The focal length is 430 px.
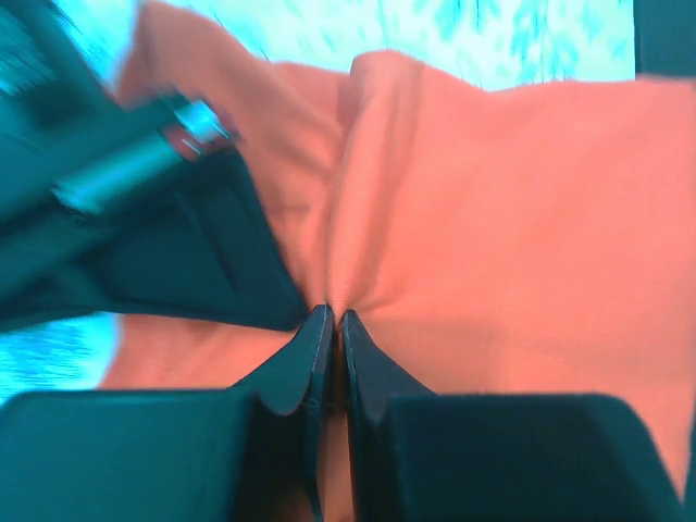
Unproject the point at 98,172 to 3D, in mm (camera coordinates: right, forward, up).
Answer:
(-62, 108, 24)

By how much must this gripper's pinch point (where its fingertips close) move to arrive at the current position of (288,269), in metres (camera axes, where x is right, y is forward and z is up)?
(-0.020, 0.030, 0.016)

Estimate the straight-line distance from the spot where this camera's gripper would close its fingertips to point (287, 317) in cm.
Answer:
2.6

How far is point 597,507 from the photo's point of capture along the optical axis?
0.028 metres

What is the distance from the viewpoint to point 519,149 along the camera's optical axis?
17.2cm

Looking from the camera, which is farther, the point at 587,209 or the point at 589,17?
the point at 589,17

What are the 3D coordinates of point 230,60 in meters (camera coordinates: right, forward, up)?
(-0.045, 0.174, 0.084)

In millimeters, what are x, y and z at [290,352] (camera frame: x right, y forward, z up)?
(-11, 100, -21)

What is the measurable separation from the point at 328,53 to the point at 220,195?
0.099 metres

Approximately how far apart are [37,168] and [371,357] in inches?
3.57

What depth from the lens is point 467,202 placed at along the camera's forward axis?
17.2 cm

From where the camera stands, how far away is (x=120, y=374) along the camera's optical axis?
18.3 cm

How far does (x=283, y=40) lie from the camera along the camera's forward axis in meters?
0.199

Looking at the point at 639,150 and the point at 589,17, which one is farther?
the point at 589,17

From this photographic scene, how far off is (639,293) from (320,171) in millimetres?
135

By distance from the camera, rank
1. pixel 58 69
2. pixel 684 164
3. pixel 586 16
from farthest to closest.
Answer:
pixel 586 16 → pixel 684 164 → pixel 58 69

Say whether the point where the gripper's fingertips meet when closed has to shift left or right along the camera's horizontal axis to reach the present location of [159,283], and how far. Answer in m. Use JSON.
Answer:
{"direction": "left", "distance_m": 0.059}

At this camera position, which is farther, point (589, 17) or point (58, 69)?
point (589, 17)

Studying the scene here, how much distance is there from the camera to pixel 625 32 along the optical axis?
8.20 inches

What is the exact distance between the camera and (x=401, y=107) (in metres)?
0.171

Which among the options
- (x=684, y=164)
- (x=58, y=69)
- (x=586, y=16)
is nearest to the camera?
(x=58, y=69)

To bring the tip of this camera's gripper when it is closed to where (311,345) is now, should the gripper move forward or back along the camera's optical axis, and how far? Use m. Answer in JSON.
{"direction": "back", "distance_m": 0.044}

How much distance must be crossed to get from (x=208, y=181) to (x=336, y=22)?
11.5 cm

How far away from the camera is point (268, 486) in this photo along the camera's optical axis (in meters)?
0.050

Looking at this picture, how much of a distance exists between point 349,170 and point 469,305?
0.071 metres

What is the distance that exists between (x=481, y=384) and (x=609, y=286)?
0.062 meters

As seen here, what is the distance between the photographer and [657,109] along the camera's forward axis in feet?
0.544
